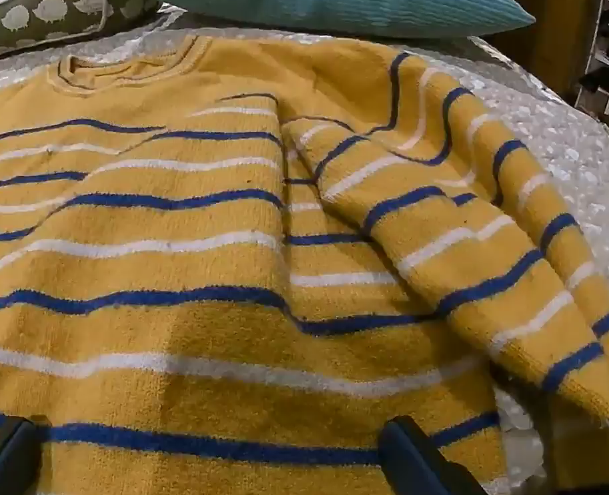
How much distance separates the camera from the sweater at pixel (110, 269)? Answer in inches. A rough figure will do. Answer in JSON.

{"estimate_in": 5}

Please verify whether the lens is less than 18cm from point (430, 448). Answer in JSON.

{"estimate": true}

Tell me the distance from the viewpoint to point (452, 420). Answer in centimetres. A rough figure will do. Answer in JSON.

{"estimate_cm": 11}

